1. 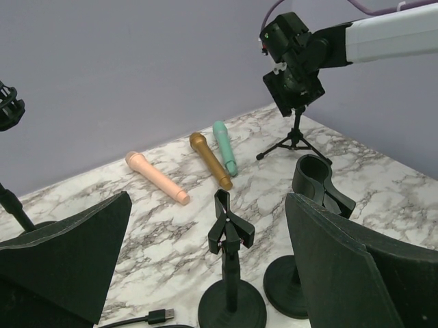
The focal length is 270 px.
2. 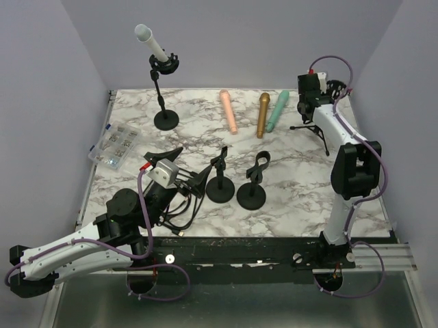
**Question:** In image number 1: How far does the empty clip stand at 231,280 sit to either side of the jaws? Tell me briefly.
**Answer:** Maybe 0.021 metres to the right.

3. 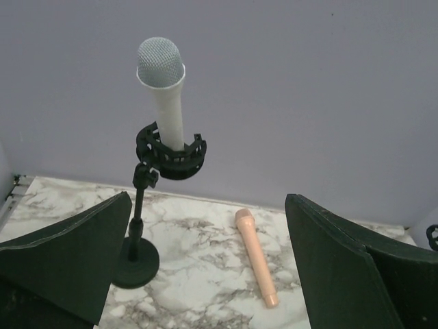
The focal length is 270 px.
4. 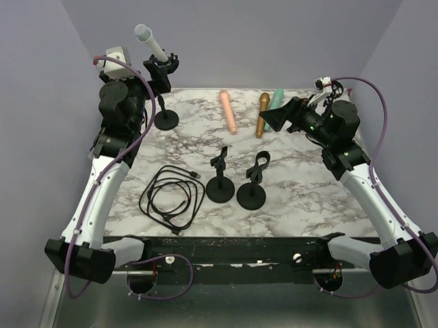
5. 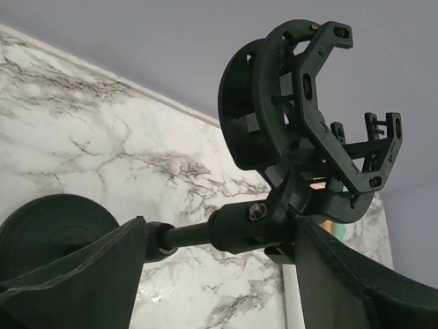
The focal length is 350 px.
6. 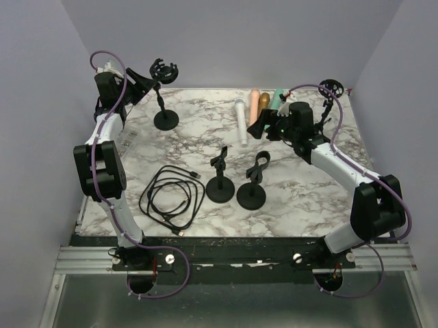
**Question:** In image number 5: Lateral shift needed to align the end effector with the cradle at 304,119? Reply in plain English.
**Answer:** 0.035 metres to the right to line up with the cradle at 304,119.

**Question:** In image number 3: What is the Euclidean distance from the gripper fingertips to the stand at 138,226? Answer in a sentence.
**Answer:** I'd put it at 0.342 metres.

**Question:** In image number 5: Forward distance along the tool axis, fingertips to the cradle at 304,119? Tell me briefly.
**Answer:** 0.030 metres in the pointing direction.

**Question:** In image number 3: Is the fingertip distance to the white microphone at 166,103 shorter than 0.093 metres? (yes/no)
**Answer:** no

